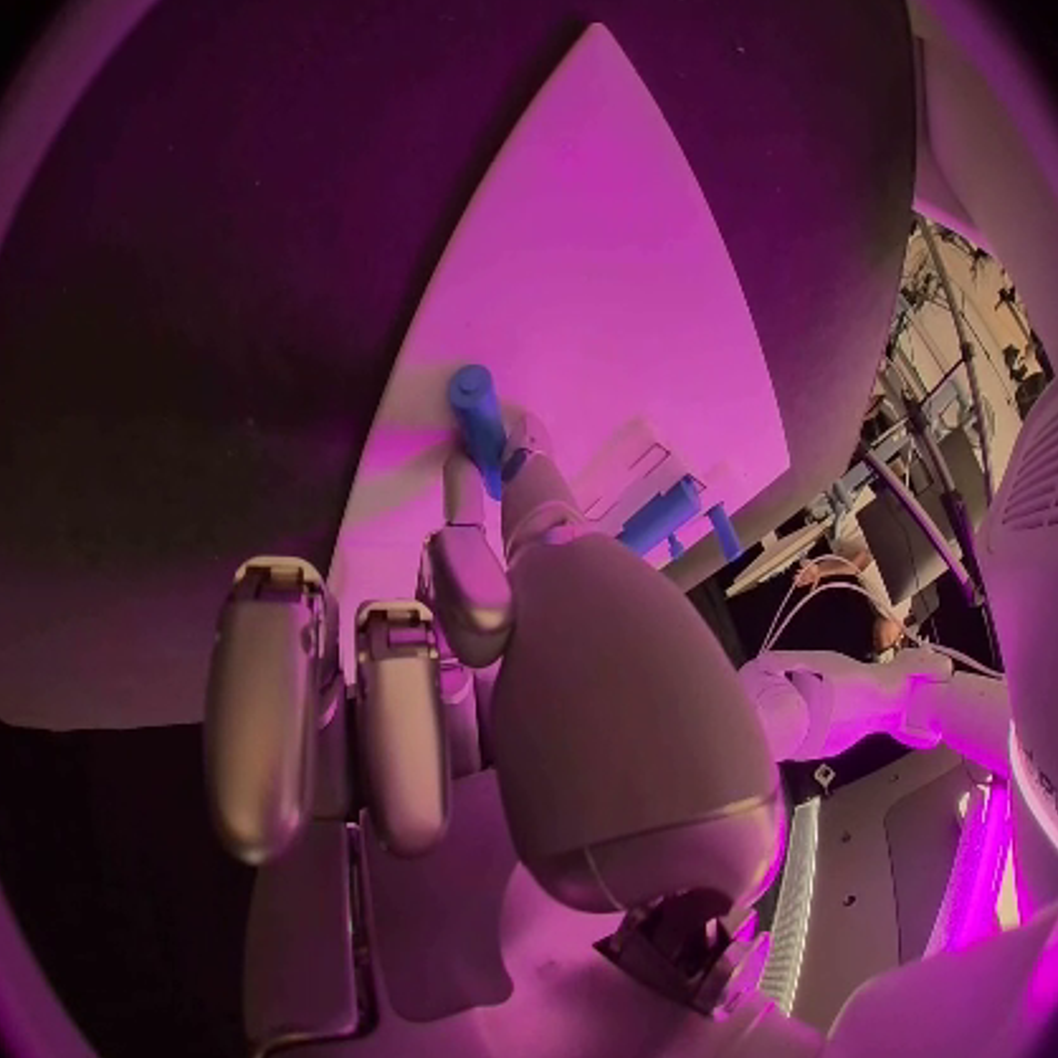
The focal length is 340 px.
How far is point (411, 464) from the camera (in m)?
0.121
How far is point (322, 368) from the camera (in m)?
0.082
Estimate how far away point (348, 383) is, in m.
0.089
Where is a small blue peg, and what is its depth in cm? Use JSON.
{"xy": [474, 408], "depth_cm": 9.9}
